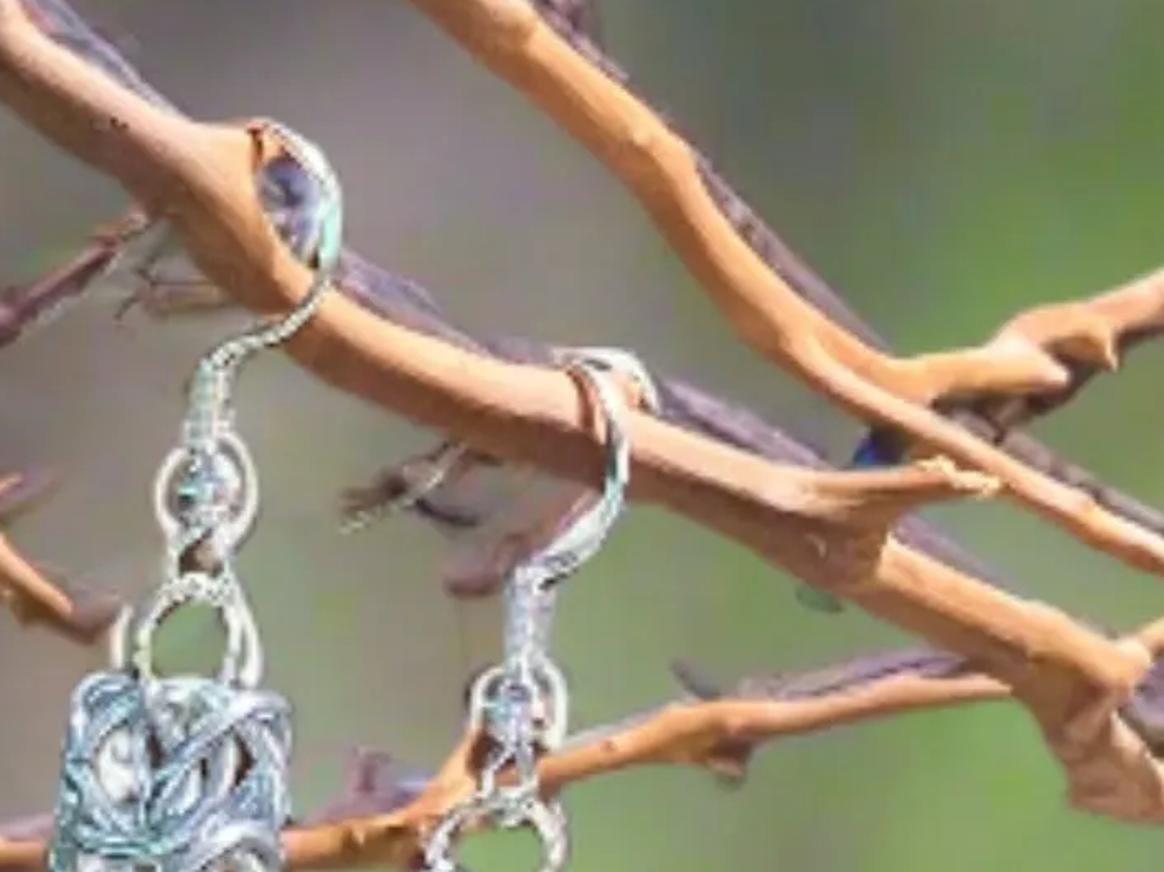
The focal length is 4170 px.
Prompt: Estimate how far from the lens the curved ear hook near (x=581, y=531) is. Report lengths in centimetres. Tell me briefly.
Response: Estimated at 14.9 centimetres.

